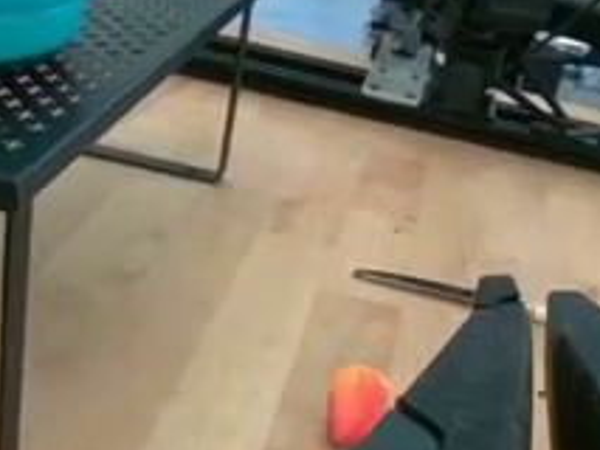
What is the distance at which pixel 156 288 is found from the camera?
0.496 m

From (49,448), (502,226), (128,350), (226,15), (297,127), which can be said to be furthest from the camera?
(297,127)

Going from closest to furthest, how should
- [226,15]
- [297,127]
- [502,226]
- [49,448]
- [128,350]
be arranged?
[49,448] < [128,350] < [226,15] < [502,226] < [297,127]

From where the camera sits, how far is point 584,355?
84 mm

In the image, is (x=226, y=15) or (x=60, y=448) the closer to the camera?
(x=60, y=448)

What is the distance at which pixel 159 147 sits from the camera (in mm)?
651

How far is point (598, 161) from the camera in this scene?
75.2 centimetres

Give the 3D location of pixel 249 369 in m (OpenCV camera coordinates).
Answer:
(-0.022, 0.068, 0.448)

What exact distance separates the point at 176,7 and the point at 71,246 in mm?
143

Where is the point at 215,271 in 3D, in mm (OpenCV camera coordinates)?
(-44, 25, 522)

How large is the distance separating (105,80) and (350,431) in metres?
0.179

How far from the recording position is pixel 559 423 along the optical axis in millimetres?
92

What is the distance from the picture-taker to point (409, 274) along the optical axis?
1.802 feet

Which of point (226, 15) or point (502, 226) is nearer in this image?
point (226, 15)

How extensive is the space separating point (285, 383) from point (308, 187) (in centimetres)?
22.0

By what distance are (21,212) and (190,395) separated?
0.154 metres

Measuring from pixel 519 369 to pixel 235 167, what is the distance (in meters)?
0.568

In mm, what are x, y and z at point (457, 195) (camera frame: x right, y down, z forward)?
(117, -22, 660)

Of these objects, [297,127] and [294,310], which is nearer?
[294,310]

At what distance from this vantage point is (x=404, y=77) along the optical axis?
808 mm

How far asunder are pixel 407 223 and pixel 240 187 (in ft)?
0.368

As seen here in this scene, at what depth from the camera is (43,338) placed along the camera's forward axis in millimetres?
448

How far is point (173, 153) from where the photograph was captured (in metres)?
0.645
